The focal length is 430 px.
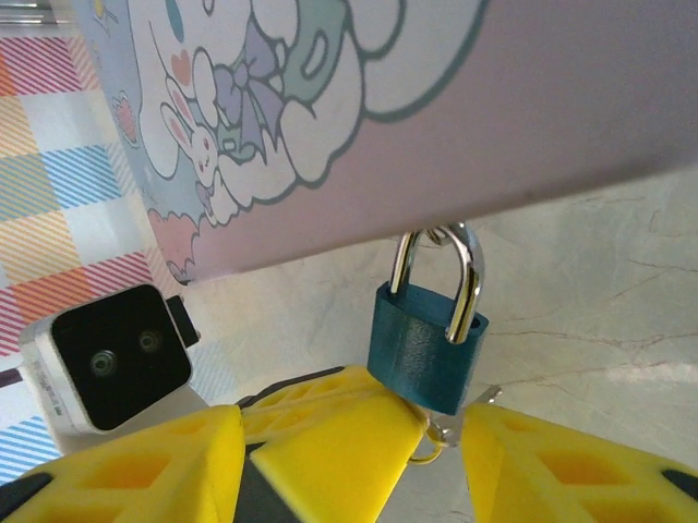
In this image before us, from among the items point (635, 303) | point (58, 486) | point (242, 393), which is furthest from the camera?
point (242, 393)

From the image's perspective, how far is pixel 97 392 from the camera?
138 millimetres

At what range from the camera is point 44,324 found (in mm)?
136

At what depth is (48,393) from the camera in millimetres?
138

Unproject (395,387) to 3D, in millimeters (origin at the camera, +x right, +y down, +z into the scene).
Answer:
(12, 29, 99)

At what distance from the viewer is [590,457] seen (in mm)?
69

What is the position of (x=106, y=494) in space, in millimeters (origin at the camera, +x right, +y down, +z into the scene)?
(-34, 33, 60)

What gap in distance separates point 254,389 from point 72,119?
549mm

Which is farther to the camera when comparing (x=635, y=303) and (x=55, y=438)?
(x=55, y=438)

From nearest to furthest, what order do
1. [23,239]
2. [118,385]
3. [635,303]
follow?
[635,303] < [118,385] < [23,239]

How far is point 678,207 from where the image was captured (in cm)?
8.7

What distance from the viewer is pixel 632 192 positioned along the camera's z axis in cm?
9.2

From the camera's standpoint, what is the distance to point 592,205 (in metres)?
0.10

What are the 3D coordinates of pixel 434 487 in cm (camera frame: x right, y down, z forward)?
(4.1, 10.1, 19.1)

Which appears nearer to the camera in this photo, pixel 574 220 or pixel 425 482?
pixel 574 220

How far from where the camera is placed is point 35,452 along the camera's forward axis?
0.56 meters

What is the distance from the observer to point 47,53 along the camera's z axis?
2.125 ft

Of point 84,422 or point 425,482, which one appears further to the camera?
point 425,482

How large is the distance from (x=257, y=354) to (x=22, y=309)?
0.45 meters

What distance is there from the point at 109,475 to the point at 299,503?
0.04 meters

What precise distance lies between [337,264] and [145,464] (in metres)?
0.14

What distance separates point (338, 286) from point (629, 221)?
0.424 feet

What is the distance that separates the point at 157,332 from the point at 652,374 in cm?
15.4
